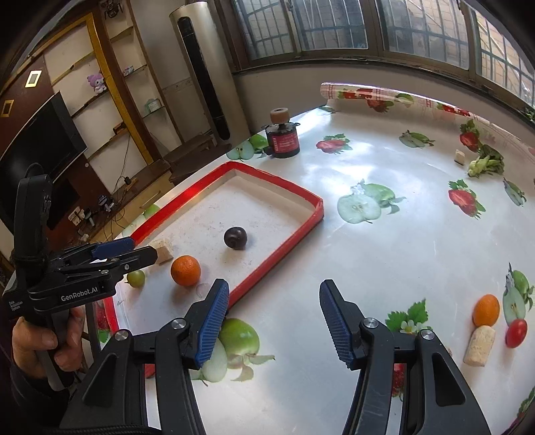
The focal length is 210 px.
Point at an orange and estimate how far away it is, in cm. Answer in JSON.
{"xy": [184, 268], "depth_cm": 21.1}
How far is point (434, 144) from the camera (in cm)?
31.8
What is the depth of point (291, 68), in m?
1.236
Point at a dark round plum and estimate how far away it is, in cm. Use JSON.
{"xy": [234, 237], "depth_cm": 23.5}
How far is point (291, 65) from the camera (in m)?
1.215
